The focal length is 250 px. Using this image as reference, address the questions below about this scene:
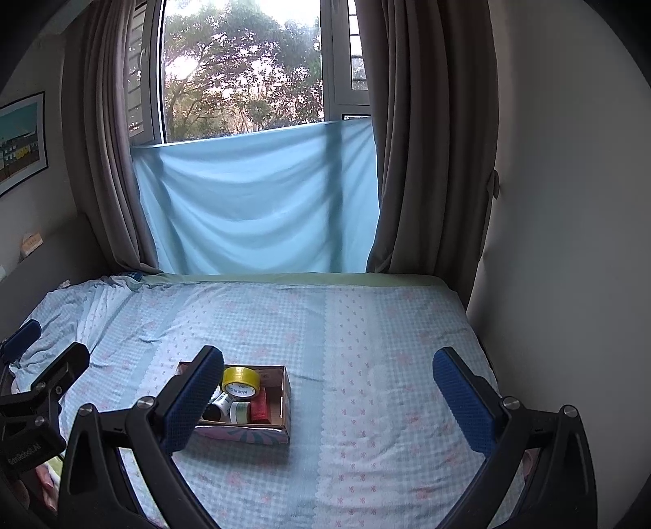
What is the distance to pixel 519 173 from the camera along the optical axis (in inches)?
23.46

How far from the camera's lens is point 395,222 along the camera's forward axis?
2.975ft

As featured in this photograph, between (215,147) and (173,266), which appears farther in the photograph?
(173,266)

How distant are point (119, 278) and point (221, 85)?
1070 millimetres

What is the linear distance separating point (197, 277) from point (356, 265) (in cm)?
78.8

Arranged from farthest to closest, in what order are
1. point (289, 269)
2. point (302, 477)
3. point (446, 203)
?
point (289, 269), point (446, 203), point (302, 477)

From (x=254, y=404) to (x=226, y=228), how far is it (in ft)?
2.99

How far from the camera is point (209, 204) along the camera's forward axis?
1.11 meters

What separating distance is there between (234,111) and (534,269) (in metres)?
1.33

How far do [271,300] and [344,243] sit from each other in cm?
48.4

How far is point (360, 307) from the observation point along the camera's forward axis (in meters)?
0.86

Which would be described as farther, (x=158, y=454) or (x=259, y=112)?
(x=259, y=112)

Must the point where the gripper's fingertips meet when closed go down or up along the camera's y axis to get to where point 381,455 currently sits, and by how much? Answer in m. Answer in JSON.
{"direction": "down", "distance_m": 0.369}

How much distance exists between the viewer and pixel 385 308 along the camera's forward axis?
0.85m

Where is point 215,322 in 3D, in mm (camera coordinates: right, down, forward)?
(-402, 159, 831)

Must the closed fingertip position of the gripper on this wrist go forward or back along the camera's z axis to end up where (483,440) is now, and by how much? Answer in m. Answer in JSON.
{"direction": "back", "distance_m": 0.068}

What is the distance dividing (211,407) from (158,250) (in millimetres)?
1189

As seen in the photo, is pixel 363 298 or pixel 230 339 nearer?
pixel 230 339

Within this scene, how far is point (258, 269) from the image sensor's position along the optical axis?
4.273 ft

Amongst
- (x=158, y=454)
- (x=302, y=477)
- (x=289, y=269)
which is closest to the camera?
(x=158, y=454)

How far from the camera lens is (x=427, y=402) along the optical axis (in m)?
0.55

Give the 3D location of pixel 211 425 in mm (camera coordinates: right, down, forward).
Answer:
(-255, 327, 440)

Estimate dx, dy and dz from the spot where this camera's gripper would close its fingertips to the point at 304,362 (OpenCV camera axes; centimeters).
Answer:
(-6.3, 20.8, 56.2)

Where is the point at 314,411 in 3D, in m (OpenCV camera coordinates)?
(-0.029, 0.338, 0.568)

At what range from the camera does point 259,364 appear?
2.260ft

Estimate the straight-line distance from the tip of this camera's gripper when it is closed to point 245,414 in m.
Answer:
0.50

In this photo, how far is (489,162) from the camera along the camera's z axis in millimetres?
699
